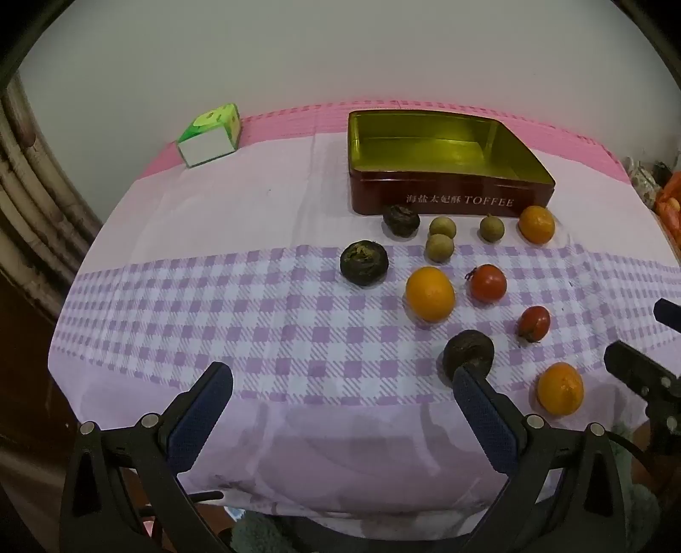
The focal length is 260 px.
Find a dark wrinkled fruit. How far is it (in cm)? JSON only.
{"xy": [365, 258], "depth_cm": 19.8}
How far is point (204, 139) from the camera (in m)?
0.338
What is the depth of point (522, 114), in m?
0.390
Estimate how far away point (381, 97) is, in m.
0.430
